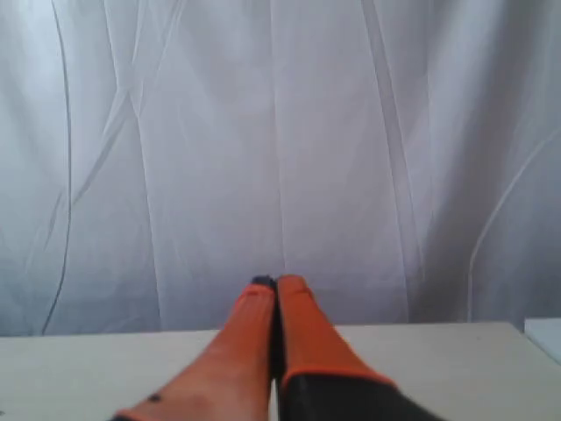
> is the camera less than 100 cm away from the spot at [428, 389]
Yep
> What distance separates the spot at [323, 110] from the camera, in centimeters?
75.3 cm
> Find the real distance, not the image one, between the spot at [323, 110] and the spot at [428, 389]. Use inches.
17.9 in
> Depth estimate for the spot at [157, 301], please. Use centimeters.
83.3 cm
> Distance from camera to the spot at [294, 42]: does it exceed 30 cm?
Yep
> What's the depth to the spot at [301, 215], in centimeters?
78.7 cm
